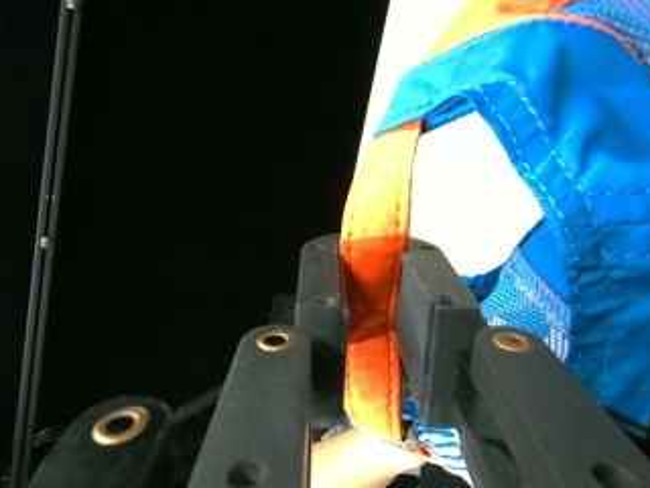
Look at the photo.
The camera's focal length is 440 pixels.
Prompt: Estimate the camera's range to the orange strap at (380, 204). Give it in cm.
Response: 10.6cm

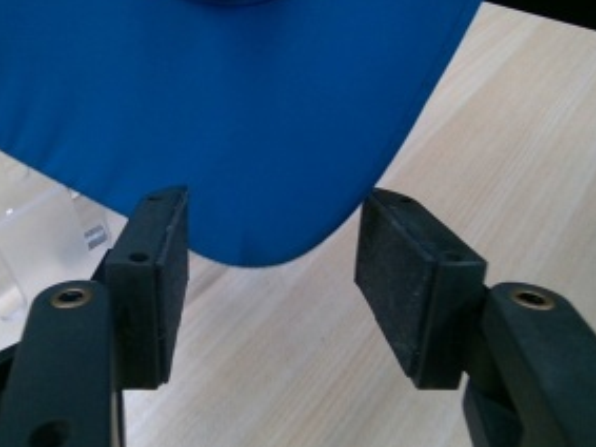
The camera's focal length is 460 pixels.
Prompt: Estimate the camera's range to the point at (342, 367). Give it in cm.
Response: 18.5cm

